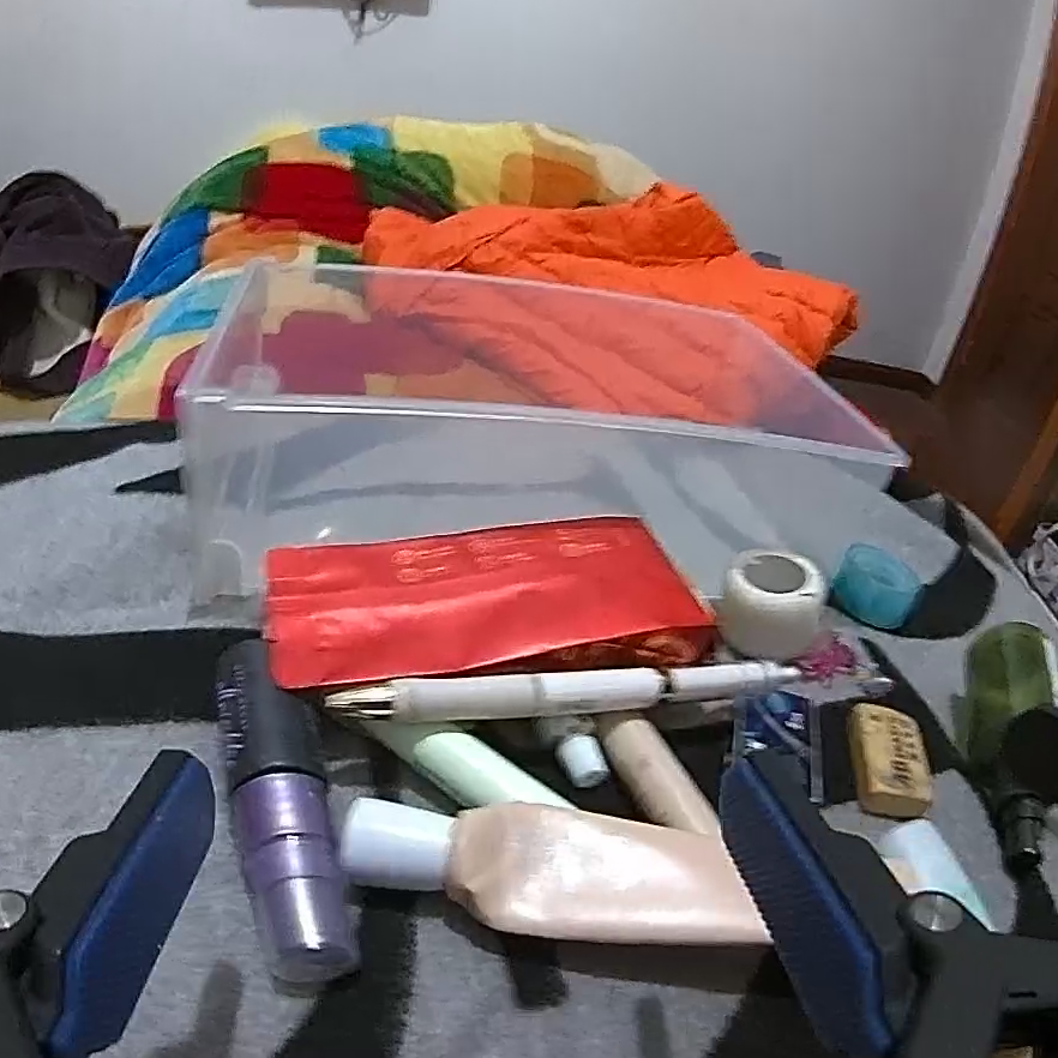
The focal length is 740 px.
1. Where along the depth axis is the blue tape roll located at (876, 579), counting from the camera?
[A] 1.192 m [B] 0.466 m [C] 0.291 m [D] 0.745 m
C
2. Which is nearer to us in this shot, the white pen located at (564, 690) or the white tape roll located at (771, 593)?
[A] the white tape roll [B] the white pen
B
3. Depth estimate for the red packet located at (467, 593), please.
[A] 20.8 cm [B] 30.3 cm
A
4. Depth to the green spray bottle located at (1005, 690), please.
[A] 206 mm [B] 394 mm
A
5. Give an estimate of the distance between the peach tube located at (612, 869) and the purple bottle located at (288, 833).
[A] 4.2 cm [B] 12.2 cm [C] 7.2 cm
C
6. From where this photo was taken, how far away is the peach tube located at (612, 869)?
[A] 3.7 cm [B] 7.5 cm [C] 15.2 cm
C
